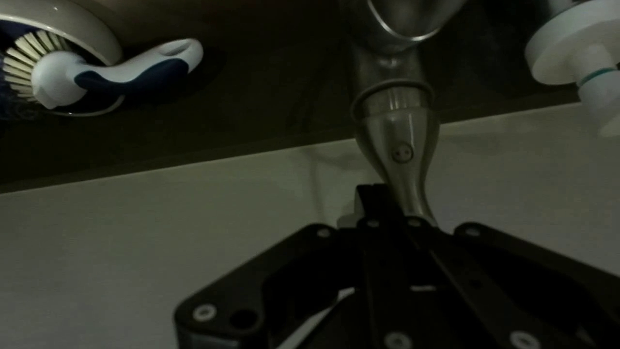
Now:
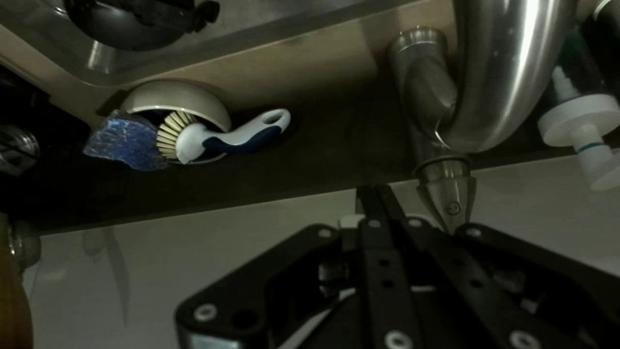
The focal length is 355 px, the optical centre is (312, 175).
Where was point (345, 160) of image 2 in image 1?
[278, 112]
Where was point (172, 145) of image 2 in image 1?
[27, 80]
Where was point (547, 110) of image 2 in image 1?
[538, 28]
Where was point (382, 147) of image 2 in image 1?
[325, 95]
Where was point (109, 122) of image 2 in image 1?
out of view
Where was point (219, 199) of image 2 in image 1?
[114, 163]
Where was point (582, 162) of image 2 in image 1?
[588, 96]
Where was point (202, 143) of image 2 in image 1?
[75, 80]
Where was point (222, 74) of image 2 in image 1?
out of view
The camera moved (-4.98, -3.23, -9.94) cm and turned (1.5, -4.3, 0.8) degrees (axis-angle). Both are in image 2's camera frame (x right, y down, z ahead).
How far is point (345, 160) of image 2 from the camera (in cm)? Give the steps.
Match in image 1: (278, 112)
Lens distortion: small
With the camera's turn undone = (278, 112) rotated by (-1.5, 4.3, -0.8) degrees = (304, 122)
Disparity in x = 304 - 345 = -41 px
Pixels from centre = 304 - 312 = -8 px
Depth = (focal length * move right - pixels from centre * move ahead) / disparity = (355 * (-4.98) - (-8) * (-9.94)) / (-41) = (-1767.9 - 79.52) / (-41) = -1847.42 / (-41) = 45.1 cm
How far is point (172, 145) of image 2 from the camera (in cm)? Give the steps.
Match in image 1: (27, 80)
Lens distortion: small
With the camera's turn undone = (27, 80) rotated by (-1.5, 4.3, -0.8) degrees = (69, 98)
Disparity in x = 69 - 172 = -103 px
Pixels from centre = 69 - 312 = -243 px
Depth = (focal length * move right - pixels from centre * move ahead) / disparity = (355 * (-4.98) - (-243) * (-9.94)) / (-103) = (-1767.9 - 2415.42) / (-103) = -4183.32 / (-103) = 40.6 cm
